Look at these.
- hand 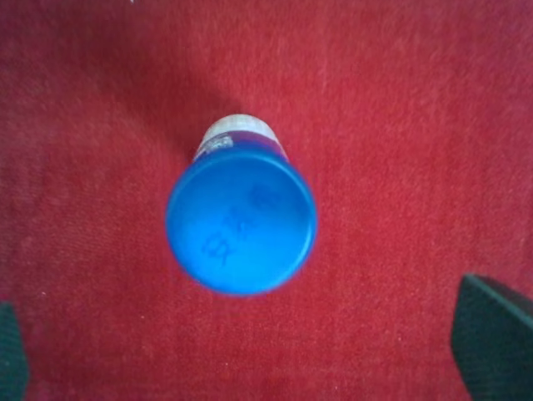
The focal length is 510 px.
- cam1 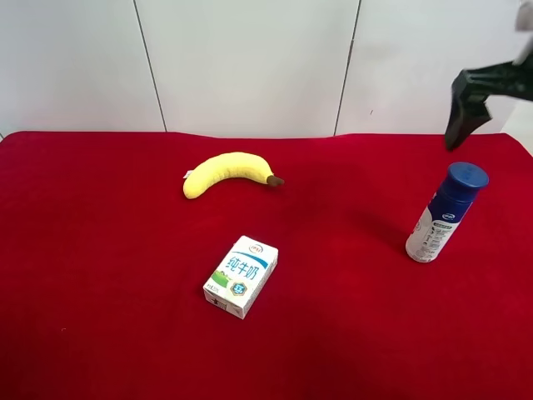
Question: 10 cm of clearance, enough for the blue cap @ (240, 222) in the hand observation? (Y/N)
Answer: Y.

